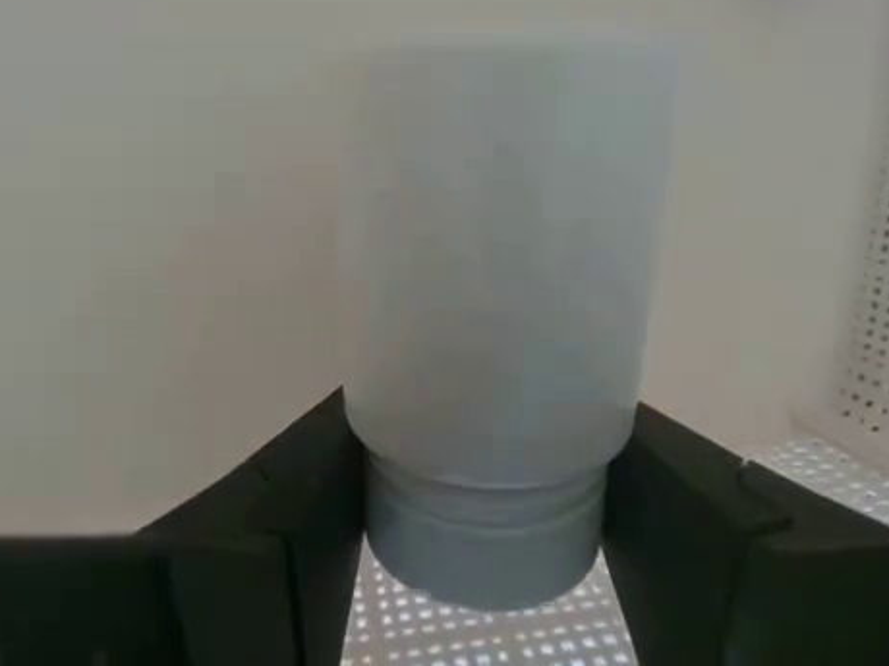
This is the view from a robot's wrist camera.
<question>Give the straight-line distance between the whitish bottle near (501, 261) and the tool tip. Tell me briefly.</question>
<answer>From the end effector fingertips to the whitish bottle near (501, 261) it is 4.5cm.</answer>
